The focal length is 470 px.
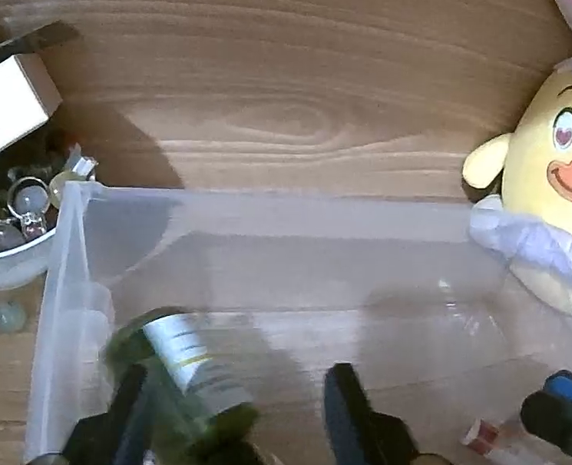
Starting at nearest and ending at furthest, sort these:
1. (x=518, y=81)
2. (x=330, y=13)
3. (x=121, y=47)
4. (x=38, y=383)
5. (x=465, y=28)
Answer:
(x=38, y=383), (x=121, y=47), (x=330, y=13), (x=465, y=28), (x=518, y=81)

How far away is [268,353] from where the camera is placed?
232 millimetres

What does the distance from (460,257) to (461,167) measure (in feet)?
0.438

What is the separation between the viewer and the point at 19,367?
0.190 m

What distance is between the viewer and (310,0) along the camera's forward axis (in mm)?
250

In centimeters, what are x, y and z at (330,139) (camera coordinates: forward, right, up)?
(31.9, 3.1, 6.4)

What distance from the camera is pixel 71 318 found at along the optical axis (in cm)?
15.3

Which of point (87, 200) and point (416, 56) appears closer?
point (87, 200)

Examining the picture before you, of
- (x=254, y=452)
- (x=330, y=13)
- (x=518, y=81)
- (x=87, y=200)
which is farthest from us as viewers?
(x=518, y=81)

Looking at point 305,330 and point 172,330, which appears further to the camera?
point 305,330

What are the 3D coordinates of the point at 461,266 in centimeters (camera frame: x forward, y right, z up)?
(26.9, 10.6, -1.9)

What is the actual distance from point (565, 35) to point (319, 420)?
33.7 cm

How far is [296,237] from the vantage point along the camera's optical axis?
219mm

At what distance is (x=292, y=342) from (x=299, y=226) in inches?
2.56

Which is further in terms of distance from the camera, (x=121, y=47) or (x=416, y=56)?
(x=416, y=56)

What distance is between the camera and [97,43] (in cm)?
23.0

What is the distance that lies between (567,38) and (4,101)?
1.265ft

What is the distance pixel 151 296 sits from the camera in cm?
22.8

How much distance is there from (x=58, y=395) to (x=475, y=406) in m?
0.210

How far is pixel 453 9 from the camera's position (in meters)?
0.276

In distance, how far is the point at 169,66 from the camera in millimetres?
253

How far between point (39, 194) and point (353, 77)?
0.663ft

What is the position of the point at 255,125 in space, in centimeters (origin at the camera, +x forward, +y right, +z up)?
(29.5, -1.9, 6.8)
